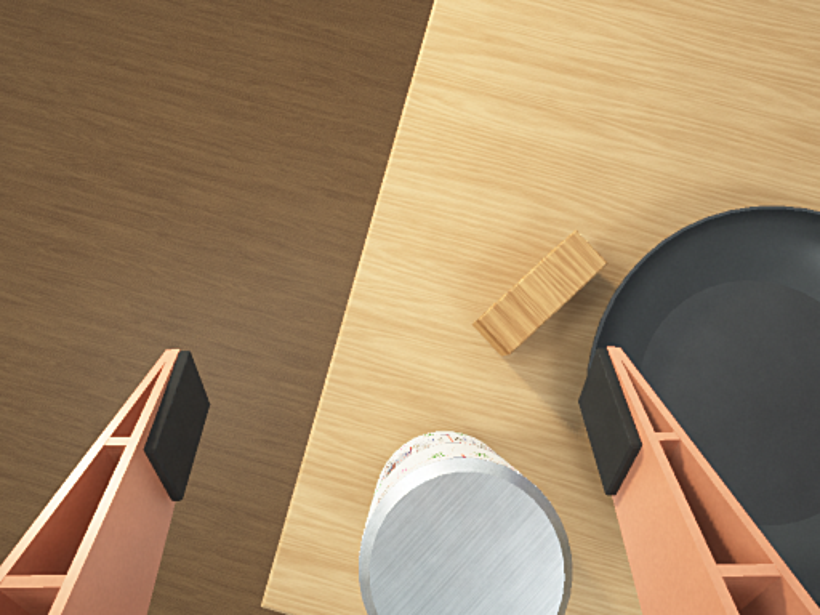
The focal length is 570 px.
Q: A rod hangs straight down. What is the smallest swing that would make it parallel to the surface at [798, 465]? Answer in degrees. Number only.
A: 90
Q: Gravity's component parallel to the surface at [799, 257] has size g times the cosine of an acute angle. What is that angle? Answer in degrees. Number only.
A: 65
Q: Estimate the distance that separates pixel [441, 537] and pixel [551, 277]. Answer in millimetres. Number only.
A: 145
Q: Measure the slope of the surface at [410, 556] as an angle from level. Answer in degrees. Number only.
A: 0
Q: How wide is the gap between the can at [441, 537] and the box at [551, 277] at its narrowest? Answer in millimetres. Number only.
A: 46
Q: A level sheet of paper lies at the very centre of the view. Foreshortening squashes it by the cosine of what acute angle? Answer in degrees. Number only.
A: 7
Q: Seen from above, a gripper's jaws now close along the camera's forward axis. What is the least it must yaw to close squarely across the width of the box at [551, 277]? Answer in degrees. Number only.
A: 42
